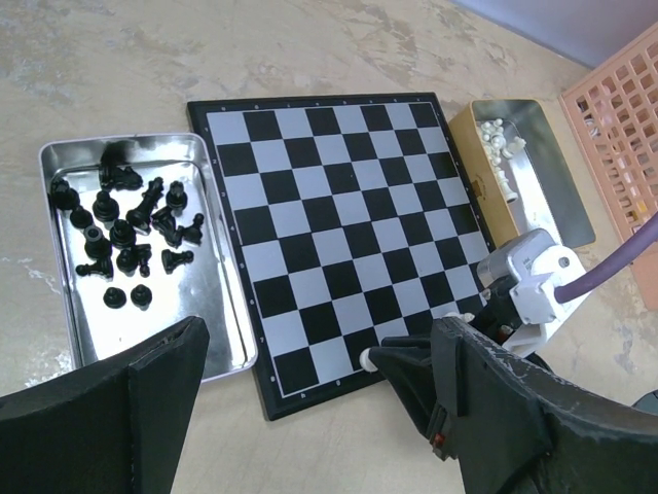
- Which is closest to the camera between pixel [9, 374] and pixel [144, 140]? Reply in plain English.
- Pixel [9, 374] is closer to the camera.
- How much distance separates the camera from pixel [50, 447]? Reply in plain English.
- That's 7.0 centimeters.
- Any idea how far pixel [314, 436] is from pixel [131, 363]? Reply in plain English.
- It comes to 29.5 centimeters.
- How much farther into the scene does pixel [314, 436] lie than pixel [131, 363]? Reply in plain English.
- Something like 26.3 centimeters.
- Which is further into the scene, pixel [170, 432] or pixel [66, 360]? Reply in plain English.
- That would be pixel [66, 360].
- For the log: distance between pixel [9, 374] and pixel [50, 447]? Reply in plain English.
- approx 30.0 centimeters
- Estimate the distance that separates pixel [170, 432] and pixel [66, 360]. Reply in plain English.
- Just about 25.4 centimeters.
